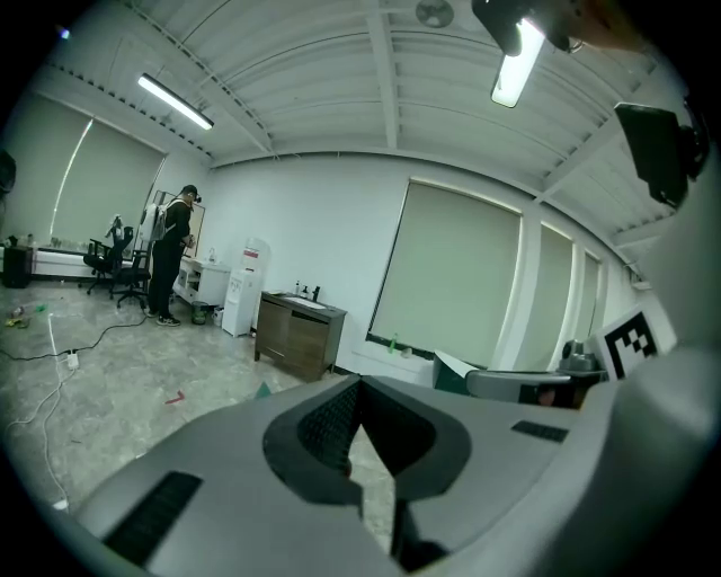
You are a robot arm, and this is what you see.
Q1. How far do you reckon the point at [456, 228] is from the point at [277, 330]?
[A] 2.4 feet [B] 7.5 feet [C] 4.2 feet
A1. B

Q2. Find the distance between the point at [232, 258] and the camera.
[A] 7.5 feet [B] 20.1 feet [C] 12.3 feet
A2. A

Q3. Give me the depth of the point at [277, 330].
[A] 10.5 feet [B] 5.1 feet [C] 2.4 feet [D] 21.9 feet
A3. B

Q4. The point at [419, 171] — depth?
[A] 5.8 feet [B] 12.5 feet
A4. A

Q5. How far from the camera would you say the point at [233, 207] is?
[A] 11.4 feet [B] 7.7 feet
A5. B

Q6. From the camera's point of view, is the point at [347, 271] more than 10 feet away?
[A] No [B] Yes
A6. A

